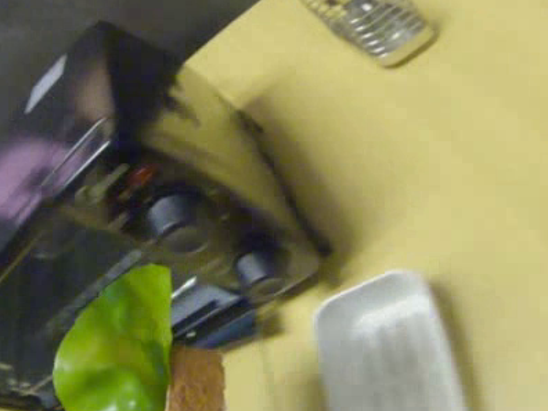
Query: Compute the depth of pixel (51, 177) in camera coordinates.
(A) 8.1 inches
(B) 2.8 inches
(C) 4.7 inches
Result: (A) 8.1 inches
Query: Compute the depth of pixel (119, 186) in camera coordinates.
(A) 2.9 inches
(B) 4.8 inches
(C) 8.0 inches
Result: (C) 8.0 inches
Query: Compute the depth of pixel (193, 330) in camera coordinates.
(A) 12.5 inches
(B) 7.3 inches
Result: (A) 12.5 inches
